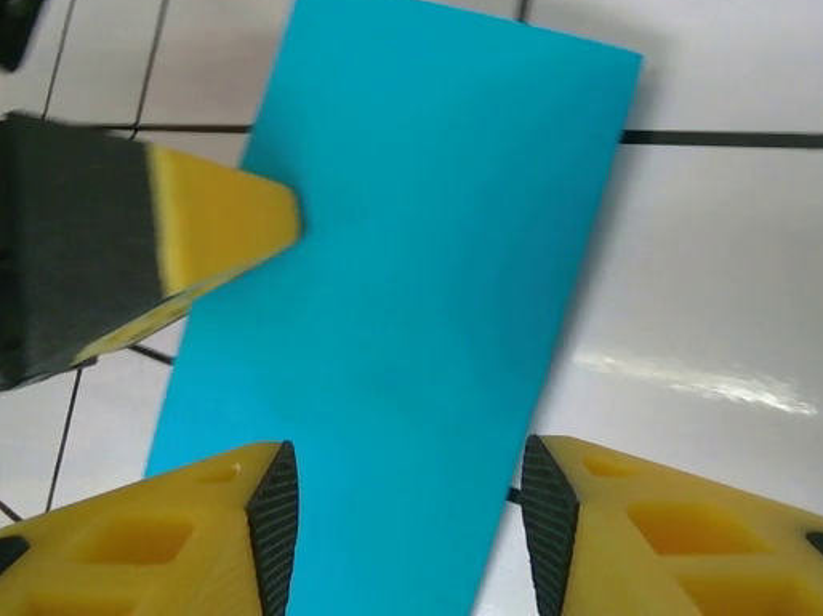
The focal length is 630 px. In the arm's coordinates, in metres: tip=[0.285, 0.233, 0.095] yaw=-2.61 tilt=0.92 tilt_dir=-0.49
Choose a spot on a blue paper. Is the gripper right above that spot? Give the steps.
Blue paper: pixel (441, 136)
Going straight down, the gripper lands at: (599, 447)
Error right in the image ≈ -0.022 m
Error up in the image ≈ 0.079 m
Image right, in the arm's axes = (cos(yaw), sin(yaw)) = (cos(-2.61), sin(-2.61)) = (-0.862, -0.507)
Image up, in the arm's axes = (-sin(yaw), cos(yaw)) = (0.507, -0.862)
Move = error right · image right + error up · image up = -0.022 · (-0.862, -0.507) + 0.079 · (0.507, -0.862) = (0.059, -0.057) m
New position = tip + move = (0.285, 0.233) + (0.059, -0.057) = (0.344, 0.176) m
Length of the move = √(0.059² + (-0.057)²) = 0.082 m
Lined up (within 0.02 m)? 0.082 ≥ 0.02, so no
